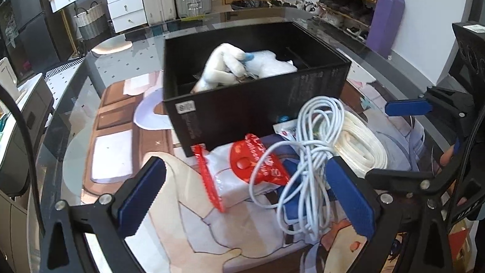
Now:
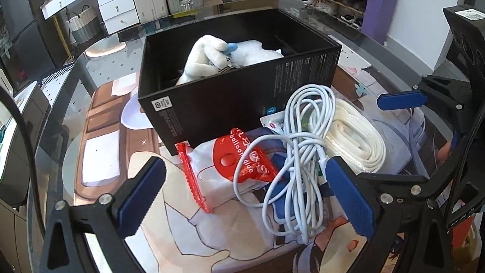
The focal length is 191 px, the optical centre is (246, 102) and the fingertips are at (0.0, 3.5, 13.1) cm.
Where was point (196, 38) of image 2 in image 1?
[215, 45]
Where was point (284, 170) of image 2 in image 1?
[298, 174]
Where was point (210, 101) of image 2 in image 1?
[231, 107]
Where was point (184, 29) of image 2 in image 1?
[203, 35]
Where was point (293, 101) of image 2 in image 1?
[306, 111]
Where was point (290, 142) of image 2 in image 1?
[303, 149]
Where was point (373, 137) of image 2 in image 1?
[376, 147]
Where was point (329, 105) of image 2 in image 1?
[338, 116]
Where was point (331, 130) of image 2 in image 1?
[339, 139]
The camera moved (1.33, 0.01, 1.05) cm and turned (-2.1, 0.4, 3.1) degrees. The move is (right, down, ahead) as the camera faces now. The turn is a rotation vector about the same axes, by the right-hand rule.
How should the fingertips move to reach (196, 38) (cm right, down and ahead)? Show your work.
In image 1: (215, 45)
Lens distortion: too large to triangulate
Depth ≈ 21.5 cm
Right of the camera ≈ -6.0 cm
Down from the camera ≈ -7.6 cm
From the fingertips = (right, down, depth) - fingertips = (-6.0, -7.6, 21.5) - (0.0, 3.5, 13.1) = (-6.0, -11.1, 8.4) cm
Would closing now pinch that exact spot? no
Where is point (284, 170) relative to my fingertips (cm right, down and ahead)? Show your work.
In image 1: (298, 174)
Lens distortion: too large to triangulate
Depth ≈ 11.1 cm
Right of the camera ≈ 2.3 cm
Down from the camera ≈ 4.2 cm
From the fingertips = (right, down, depth) - fingertips = (2.3, 4.2, 11.1) - (0.0, 3.5, 13.1) = (2.3, 0.7, -2.0) cm
Would closing now pinch that exact spot? maybe
